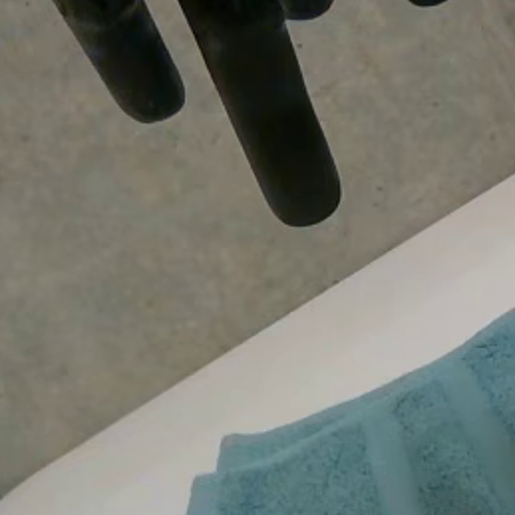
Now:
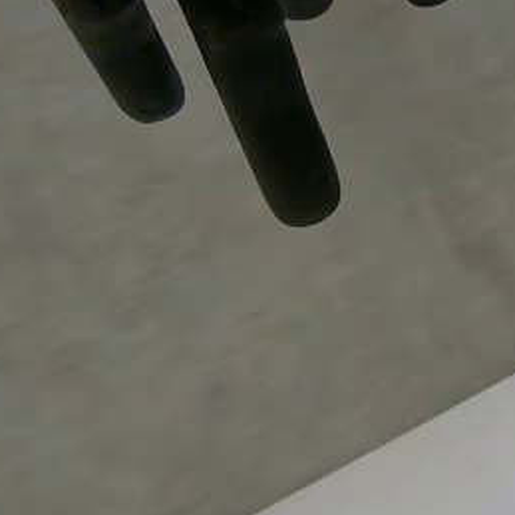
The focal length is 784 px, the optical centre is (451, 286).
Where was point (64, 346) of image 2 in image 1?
[152, 132]
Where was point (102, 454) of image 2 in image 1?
[199, 231]
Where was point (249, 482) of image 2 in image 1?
[333, 252]
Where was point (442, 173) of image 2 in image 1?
out of view
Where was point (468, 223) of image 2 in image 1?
out of view
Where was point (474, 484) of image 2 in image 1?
out of view
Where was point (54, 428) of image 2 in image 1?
[153, 209]
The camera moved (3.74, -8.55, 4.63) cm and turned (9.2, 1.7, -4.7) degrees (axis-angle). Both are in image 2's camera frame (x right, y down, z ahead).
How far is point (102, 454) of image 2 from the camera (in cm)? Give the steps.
Same point in image 1: (199, 231)
Lens distortion: small
With the camera's turn undone = (199, 231) rotated by (-9.2, -1.7, 4.7) degrees = (173, 335)
Parallax in y = 335 − 454 = -119 px
Pixels from centre = 335 − 286 = 49 px
Depth = (focal length × move down − pixels from centre × move ahead) / parallax = (784 × (-8.55) − 49 × 4.63) / (-119) = (-6703.2 − 226.87) / (-119) = -6930.07 / (-119) = 58.2 cm
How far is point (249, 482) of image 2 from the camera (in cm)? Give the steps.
Same point in image 1: (333, 252)
Lens distortion: small
With the camera's turn undone = (333, 252) rotated by (-9.2, -1.7, 4.7) degrees = (306, 368)
Parallax in y = 368 − 482 = -114 px
Pixels from centre = 368 − 286 = 82 px
Depth = (focal length × move down − pixels from centre × move ahead) / parallax = (784 × (-8.55) − 82 × 4.63) / (-114) = (-6703.2 − 379.66) / (-114) = -7082.86 / (-114) = 62.1 cm
